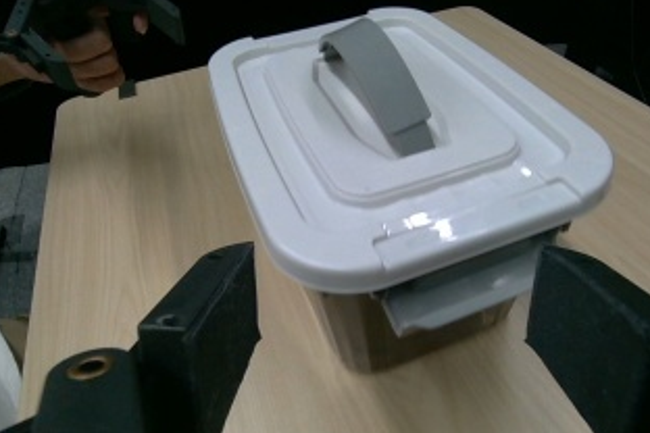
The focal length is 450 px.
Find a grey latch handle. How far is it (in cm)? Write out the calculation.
Location: (357, 44)
Endpoints: (342, 29), (433, 146)
Size in pixels = sqrt((433 - 342)**2 + (146 - 29)**2) = 148 px
Physical size ~ 7.7 cm
Depth = focal length * physical size / size in pixels = 450 * 7.7 / 148 = 23.4 cm
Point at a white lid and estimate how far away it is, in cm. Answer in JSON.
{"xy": [373, 215], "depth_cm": 19.9}
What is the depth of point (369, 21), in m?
0.232
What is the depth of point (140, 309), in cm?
33.3
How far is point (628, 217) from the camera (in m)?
0.363
